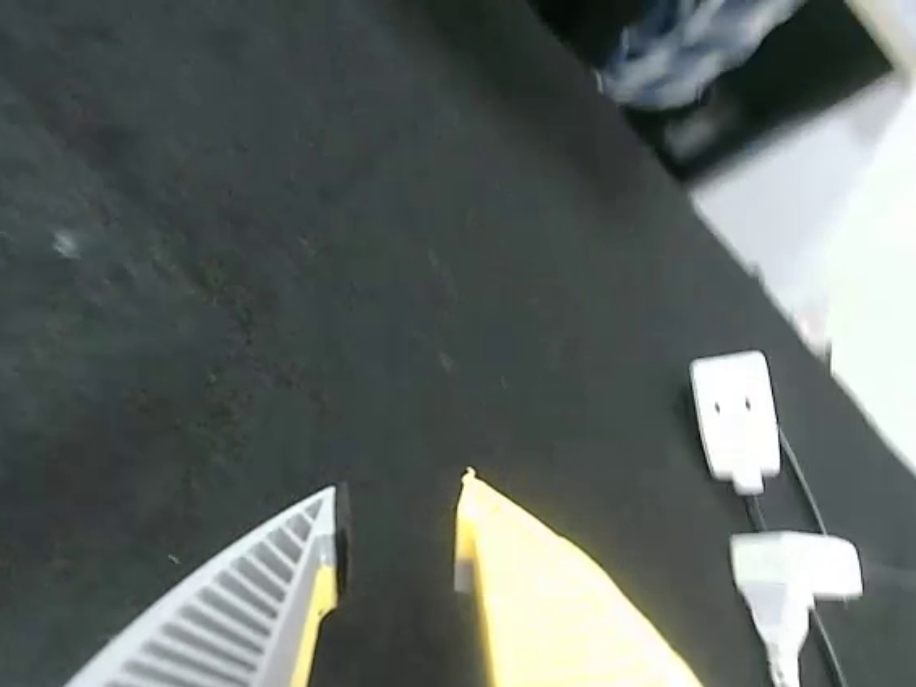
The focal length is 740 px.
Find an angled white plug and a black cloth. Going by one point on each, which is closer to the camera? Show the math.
Angled white plug: pixel (735, 404), depth ≈ 31.2 cm
Black cloth: pixel (234, 258), depth ≈ 21.6 cm
Depths: 21.6 < 31.2
Closer to the camera: black cloth
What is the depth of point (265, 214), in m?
0.228
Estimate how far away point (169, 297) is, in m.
0.200
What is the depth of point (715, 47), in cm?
55.3
